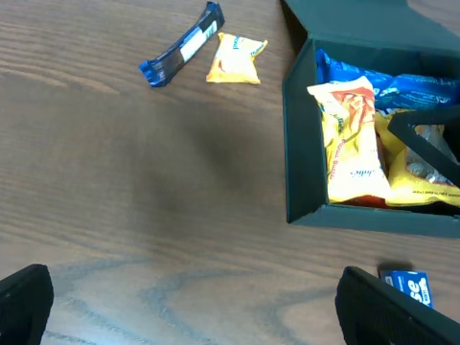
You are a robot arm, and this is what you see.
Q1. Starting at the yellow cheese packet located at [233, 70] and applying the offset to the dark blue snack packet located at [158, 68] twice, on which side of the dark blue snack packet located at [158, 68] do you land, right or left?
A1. left

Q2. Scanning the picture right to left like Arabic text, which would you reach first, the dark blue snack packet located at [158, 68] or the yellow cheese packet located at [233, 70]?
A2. the yellow cheese packet

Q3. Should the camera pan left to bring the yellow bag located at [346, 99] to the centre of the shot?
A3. no

